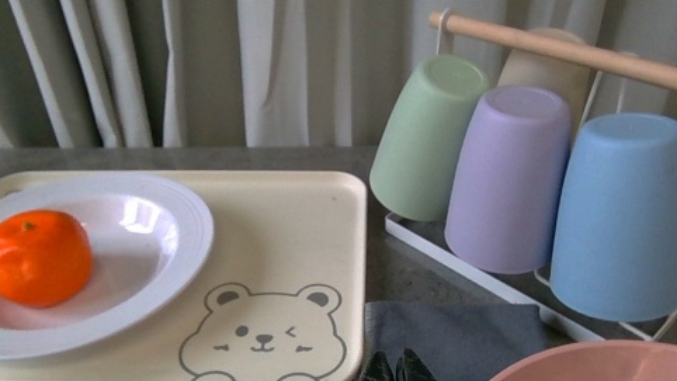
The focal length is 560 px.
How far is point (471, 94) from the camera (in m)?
0.36
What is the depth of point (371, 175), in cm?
44.0
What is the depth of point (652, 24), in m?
0.54
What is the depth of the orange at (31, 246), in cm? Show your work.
Physical span ≈ 7.0 cm
Opposite edges: (20, 214), (51, 305)
Span in pixels = √((51 - 20)² + (305 - 214)²) = 96 px
Distance = focal length × physical span / span in pixels = 560 × 7.0 / 96 = 40.8 cm
